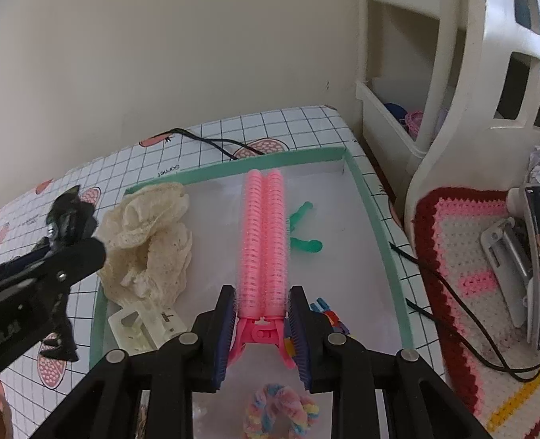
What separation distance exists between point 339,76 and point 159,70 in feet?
1.01

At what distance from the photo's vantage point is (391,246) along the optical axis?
190 mm

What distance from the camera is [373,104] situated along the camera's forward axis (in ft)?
1.07

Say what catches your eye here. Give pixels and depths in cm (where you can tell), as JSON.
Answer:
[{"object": "cream lace scrunchie", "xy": [151, 238]}, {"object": "long pink hair clip", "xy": [263, 242], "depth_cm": 12.7}, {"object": "pastel scrunchie", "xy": [280, 417], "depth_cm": 10.8}, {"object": "crocheted mat", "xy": [475, 250]}, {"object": "tray", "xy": [361, 240], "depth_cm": 19.0}]

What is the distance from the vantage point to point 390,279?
0.15 metres

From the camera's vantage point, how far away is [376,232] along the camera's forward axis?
0.567ft

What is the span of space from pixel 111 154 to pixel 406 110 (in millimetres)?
543

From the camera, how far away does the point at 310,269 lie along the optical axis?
183mm

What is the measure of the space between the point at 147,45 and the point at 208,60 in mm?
107

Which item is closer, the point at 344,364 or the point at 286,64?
the point at 344,364

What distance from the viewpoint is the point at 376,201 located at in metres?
0.22

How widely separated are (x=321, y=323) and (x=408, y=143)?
0.846 ft

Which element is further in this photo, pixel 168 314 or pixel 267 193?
pixel 168 314

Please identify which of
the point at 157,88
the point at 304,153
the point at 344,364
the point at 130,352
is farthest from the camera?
the point at 157,88

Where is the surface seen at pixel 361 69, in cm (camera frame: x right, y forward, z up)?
(16.1, 34.1, 25.9)

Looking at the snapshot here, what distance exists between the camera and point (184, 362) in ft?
0.21

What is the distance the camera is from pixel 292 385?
0.14m

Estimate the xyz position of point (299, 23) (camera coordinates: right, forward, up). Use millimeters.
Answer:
(51, 286, 304)
